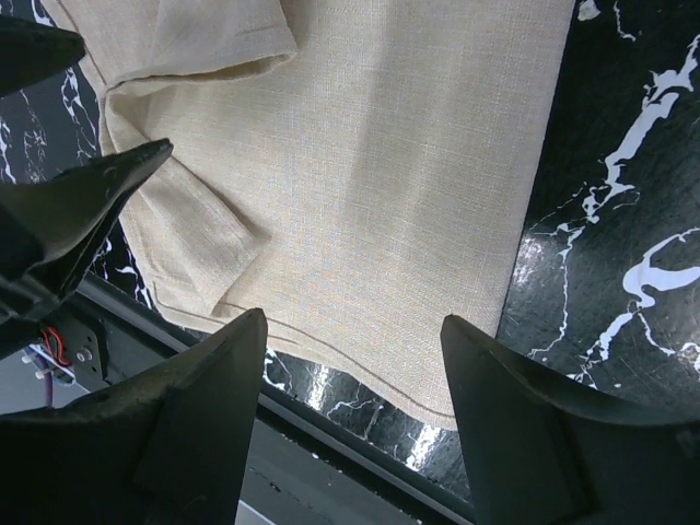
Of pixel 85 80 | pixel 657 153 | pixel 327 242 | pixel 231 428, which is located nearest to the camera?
pixel 231 428

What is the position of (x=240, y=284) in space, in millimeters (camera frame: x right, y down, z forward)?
(-71, 11, 266)

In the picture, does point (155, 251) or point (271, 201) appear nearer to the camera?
point (271, 201)

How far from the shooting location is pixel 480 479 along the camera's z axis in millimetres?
101

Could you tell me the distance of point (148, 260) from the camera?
30.3 centimetres

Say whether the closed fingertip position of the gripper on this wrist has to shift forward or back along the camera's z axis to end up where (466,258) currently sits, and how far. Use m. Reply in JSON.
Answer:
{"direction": "forward", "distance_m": 0.044}

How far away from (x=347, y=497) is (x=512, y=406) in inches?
10.98

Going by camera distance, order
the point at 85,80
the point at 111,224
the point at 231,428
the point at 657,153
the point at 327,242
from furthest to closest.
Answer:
the point at 85,80 → the point at 327,242 → the point at 111,224 → the point at 657,153 → the point at 231,428

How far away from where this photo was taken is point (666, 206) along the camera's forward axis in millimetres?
154

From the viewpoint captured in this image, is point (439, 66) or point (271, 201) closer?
point (439, 66)

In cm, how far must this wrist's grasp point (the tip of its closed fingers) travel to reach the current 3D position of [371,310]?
8.0

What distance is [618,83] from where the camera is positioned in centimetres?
14.5

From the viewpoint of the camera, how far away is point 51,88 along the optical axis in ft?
0.906

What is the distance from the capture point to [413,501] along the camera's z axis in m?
0.295

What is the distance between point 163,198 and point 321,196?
0.316 ft

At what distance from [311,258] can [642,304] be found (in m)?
0.154

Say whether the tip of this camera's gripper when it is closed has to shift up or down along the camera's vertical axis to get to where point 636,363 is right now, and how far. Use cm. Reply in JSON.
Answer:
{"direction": "down", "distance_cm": 2.2}

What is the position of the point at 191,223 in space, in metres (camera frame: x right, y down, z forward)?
(-0.092, -0.025, 0.243)

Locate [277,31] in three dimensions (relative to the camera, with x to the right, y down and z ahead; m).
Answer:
(-0.032, -0.097, 0.175)

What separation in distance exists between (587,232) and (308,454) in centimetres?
24.7

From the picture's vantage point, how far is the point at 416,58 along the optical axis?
0.548 feet

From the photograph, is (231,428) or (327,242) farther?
(327,242)

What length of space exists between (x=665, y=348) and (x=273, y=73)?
0.681 ft

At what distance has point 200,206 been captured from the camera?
0.241 m

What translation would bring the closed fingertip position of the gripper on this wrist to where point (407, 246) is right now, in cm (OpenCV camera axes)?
(2.7, -2.9, 5.4)

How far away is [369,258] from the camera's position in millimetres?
216

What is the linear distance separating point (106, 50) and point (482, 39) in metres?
0.211
